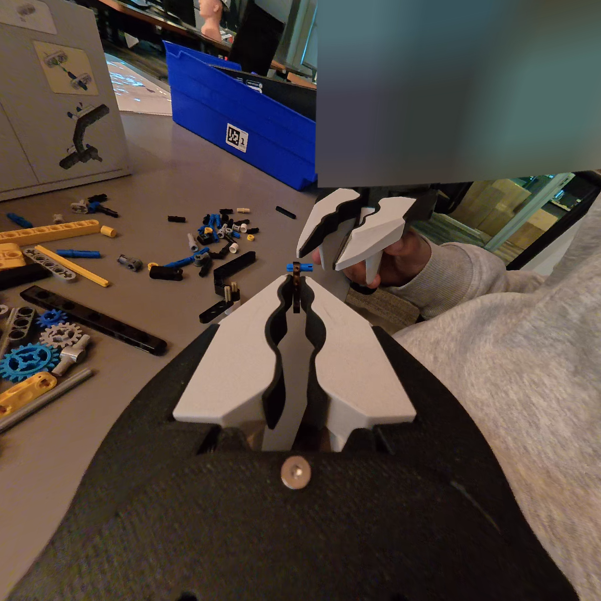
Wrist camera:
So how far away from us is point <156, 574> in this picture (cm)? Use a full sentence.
The distance from the camera to point <156, 574> is 3.8 cm.
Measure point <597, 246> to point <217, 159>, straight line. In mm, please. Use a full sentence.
The Euclidean distance from point <597, 246> to point <217, 159> measures 453 mm.
